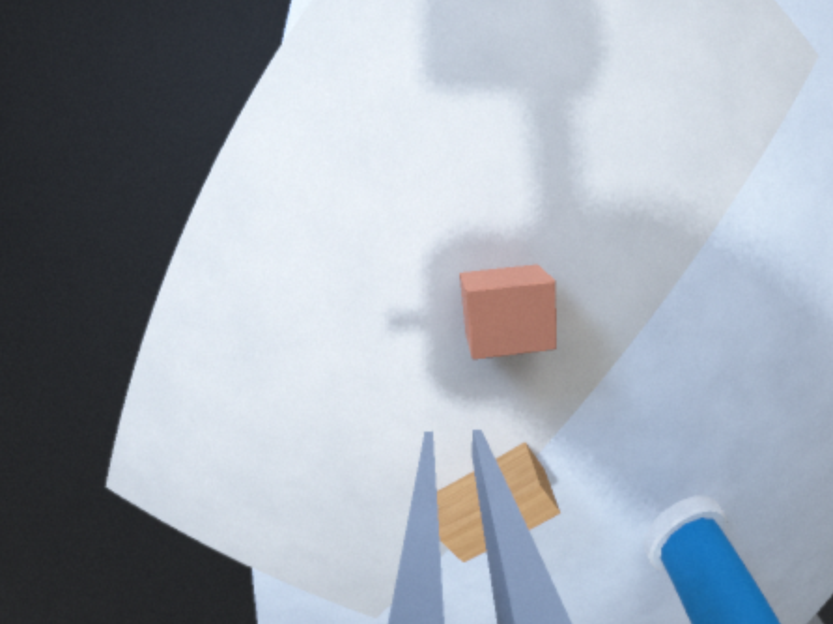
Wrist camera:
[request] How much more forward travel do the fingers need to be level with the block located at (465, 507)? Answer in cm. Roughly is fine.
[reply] Approximately 12 centimeters.
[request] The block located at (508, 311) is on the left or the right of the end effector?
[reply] Right.
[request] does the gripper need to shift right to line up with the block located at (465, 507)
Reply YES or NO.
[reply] YES.
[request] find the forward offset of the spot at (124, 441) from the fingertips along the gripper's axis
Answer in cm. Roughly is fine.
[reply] Approximately 16 centimeters.
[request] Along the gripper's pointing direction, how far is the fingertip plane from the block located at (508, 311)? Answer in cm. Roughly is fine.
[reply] Approximately 11 centimeters.
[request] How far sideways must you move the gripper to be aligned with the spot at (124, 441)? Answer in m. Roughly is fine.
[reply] 0.27 meters to the left.
